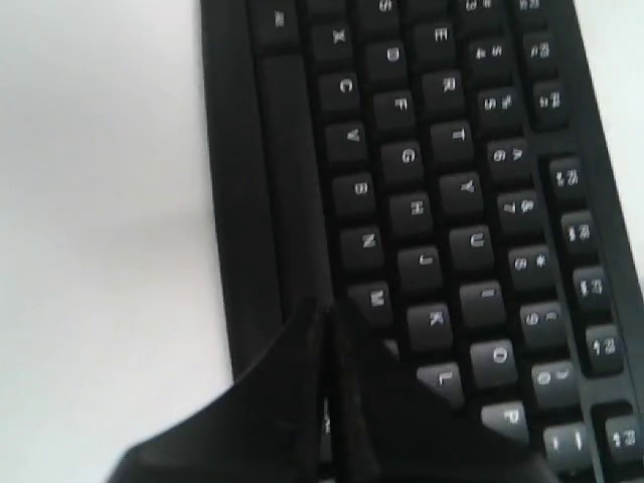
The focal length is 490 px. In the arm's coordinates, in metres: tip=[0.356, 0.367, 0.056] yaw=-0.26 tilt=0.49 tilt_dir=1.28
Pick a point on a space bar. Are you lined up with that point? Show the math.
Space bar: at (290, 181)
Going straight down, the gripper lands at: (320, 341)
Error right in the image ≈ -0.011 m
Error up in the image ≈ 0.055 m
Image right, in the arm's axes = (cos(yaw), sin(yaw)) = (cos(-0.26), sin(-0.26)) = (0.966, -0.257)
Image up, in the arm's axes = (-sin(yaw), cos(yaw)) = (0.257, 0.966)
Move = error right × image right + error up × image up = -0.011 × (0.966, -0.257) + 0.055 × (0.257, 0.966) = (0.004, 0.056) m
Target = tip + move = (0.356, 0.367) + (0.004, 0.056) = (0.360, 0.423) m
Distance to move = √(0.004² + 0.056²) = 0.056 m
Lined up (within 0.02 m)? 0.056 ≥ 0.02, so no
